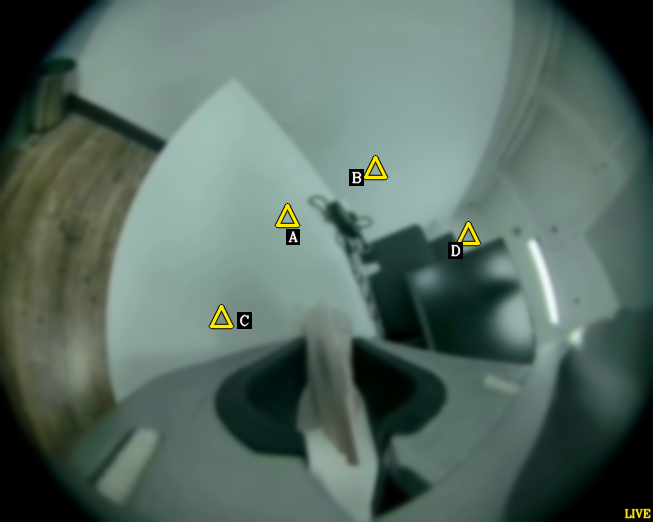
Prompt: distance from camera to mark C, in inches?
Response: 2.8 inches

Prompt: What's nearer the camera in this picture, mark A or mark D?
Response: mark A

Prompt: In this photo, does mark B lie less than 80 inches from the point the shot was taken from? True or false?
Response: true

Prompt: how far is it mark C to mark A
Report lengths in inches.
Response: 5.5 inches

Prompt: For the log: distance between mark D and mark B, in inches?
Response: 95.3 inches

